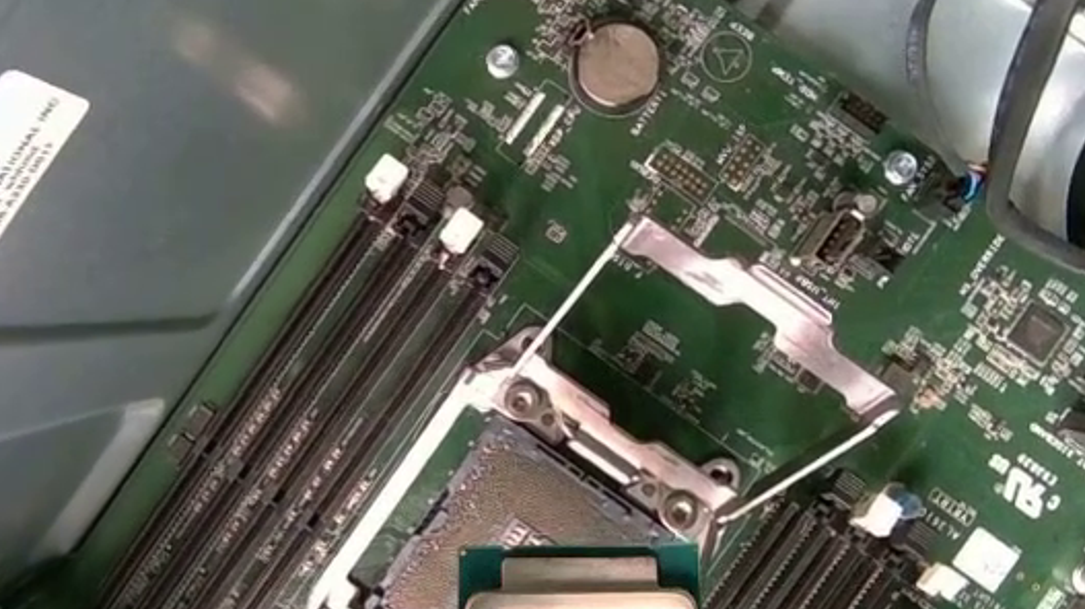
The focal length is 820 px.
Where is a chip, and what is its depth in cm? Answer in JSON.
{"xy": [1036, 334], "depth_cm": 19.9}
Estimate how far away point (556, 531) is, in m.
0.20
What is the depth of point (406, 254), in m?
0.19
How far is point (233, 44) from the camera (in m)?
0.12
